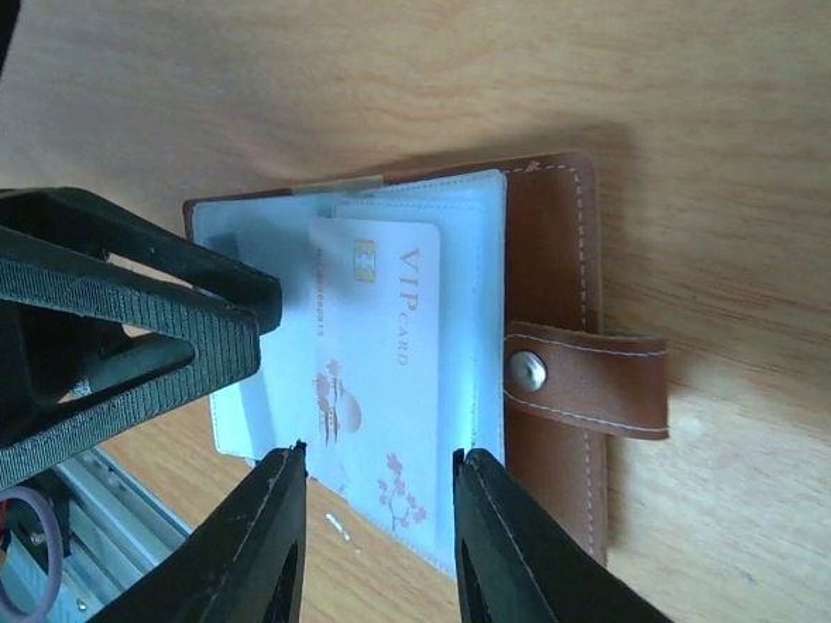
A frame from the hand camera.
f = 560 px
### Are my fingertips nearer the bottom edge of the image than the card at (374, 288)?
Yes.

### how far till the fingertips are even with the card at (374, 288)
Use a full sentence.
In the gripper's forward direction, the gap from the tips to the card at (374, 288) measures 6.1 centimetres.

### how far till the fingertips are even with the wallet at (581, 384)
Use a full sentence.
In the gripper's forward direction, the gap from the tips to the wallet at (581, 384) measures 2.6 centimetres.

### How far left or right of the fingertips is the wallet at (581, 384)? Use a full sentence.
The left-right offset of the wallet at (581, 384) with respect to the end effector is 4.3 centimetres to the right.

